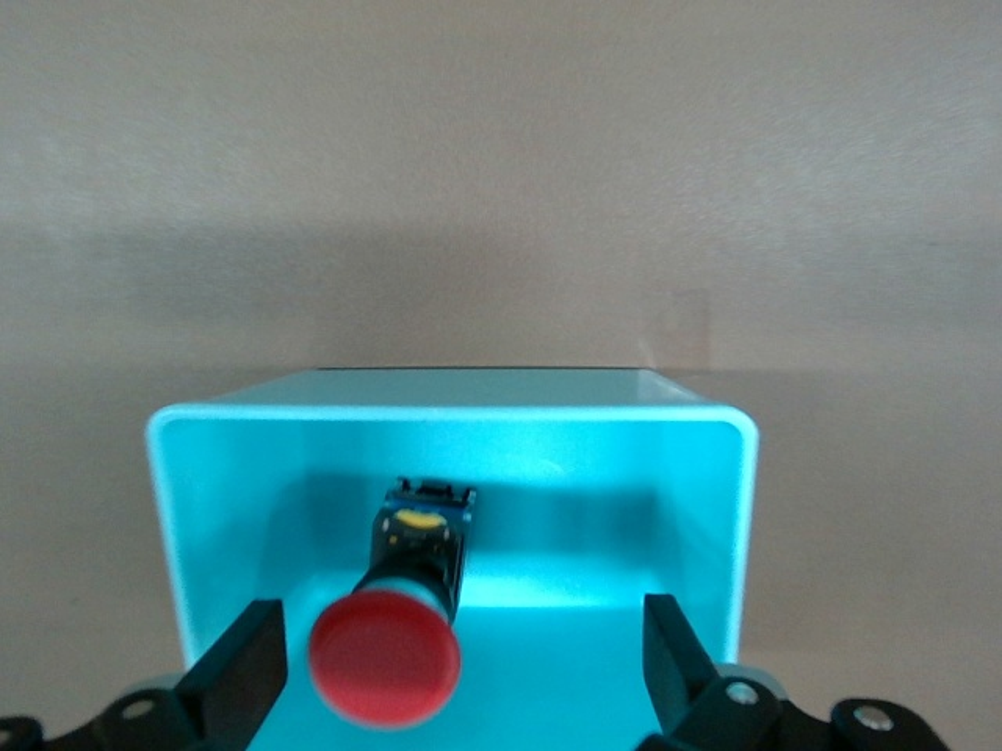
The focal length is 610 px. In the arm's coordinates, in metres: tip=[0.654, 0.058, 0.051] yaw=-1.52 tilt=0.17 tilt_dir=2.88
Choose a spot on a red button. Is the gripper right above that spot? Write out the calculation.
Red button: at (387, 659)
Going straight down, the gripper lands at: (467, 611)
Offset right in the picture ≈ -0.019 m
Offset up in the picture ≈ -0.004 m
Picture right, in the arm's axes = (cos(yaw), sin(yaw)) = (cos(-1.52), sin(-1.52)) = (0.051, -0.999)
Picture up, in the arm's axes = (-sin(yaw), cos(yaw)) = (0.999, 0.051)
Move = offset right * picture right + offset up * picture up = -0.019 * (0.051, -0.999) + (-0.004) * (0.999, 0.051) = (-0.005, 0.019) m
Goal = tip + move = (0.654, 0.058) + (-0.005, 0.019) = (0.649, 0.077) m
Length of the move = sqrt((-0.005)^2 + 0.019^2) = 0.01965 m
Lined up (within 0.02 m)? 0.01965 < 0.02, so yes
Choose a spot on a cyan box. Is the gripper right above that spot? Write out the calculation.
Cyan box: at (456, 410)
Going straight down, the gripper lands at: (467, 611)
Offset right in the picture ≈ -0.001 m
Offset up in the picture ≈ 0.057 m
Picture right, in the arm's axes = (cos(yaw), sin(yaw)) = (cos(-1.52), sin(-1.52)) = (0.051, -0.999)
Picture up, in the arm's axes = (-sin(yaw), cos(yaw)) = (0.999, 0.051)
Move = offset right * picture right + offset up * picture up = -0.001 * (0.051, -0.999) + 0.057 * (0.999, 0.051) = (0.057, 0.004) m
Goal = tip + move = (0.654, 0.058) + (0.057, 0.004) = (0.711, 0.062) m
Length of the move = sqrt(0.057^2 + 0.004^2) = 0.057 m
Lined up (within 0.02 m)? 0.057 >= 0.02, so no
